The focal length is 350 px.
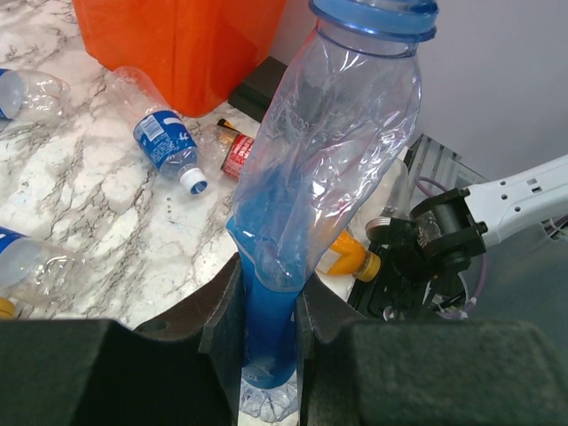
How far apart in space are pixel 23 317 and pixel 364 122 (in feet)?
1.314

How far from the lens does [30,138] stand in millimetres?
450

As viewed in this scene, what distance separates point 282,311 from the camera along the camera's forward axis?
111 millimetres

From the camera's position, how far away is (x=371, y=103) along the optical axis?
0.298 feet

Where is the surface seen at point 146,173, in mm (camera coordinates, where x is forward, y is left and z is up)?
(474, 191, 60)

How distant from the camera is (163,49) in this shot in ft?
1.514

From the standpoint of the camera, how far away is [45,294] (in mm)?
361

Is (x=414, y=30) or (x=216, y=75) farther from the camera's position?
(x=216, y=75)

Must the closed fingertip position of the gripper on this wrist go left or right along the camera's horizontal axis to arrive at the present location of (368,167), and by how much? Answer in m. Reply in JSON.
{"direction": "right", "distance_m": 0.030}

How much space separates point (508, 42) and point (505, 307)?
16.07 inches

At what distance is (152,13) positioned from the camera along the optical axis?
429 mm

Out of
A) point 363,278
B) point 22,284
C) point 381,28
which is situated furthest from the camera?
point 363,278

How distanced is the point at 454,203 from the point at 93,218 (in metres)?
0.431

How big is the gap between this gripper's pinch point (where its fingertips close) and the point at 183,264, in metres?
0.300

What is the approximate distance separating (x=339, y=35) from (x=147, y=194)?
1.387 feet

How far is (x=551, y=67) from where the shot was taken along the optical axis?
52.8 cm

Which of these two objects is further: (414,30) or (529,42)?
(529,42)

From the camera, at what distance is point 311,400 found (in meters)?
0.070

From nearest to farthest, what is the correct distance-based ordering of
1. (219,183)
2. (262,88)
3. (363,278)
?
(363,278)
(219,183)
(262,88)

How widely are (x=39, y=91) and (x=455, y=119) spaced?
2.171 feet

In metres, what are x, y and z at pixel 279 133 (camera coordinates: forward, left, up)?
(0.101, 0.002, 0.024)

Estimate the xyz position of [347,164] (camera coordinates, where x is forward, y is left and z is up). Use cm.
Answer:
(9.7, -1.7, 1.5)

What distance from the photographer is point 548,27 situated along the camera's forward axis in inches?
19.51

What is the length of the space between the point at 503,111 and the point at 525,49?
0.347 ft

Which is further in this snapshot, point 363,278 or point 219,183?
point 219,183

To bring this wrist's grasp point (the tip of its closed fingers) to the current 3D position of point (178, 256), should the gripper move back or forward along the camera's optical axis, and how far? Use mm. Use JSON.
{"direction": "forward", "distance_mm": 276}

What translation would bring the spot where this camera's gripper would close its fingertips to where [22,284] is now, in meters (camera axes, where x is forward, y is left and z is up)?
(0.195, 0.258, -0.048)
